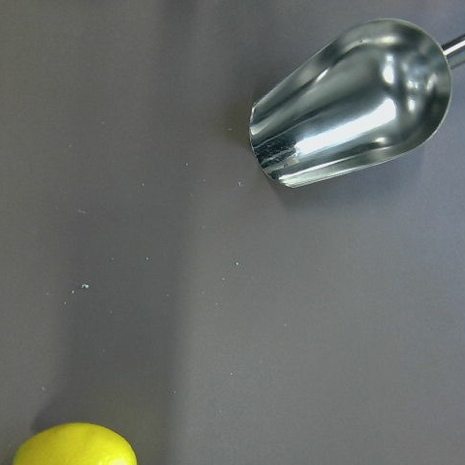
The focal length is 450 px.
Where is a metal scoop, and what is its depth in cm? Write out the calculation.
Position in the image: (353, 103)
Edges: (369, 22), (443, 120)
Apparent size = √((443 - 369)² + (120 - 22)²) = 123 px
True size ≈ 8.7 cm
Distance from the camera = focal length · true size / apparent size = 450 · 8.7 / 123 = 31.8 cm
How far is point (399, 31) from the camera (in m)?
0.316
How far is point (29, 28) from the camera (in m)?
0.345
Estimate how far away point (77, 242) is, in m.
0.347
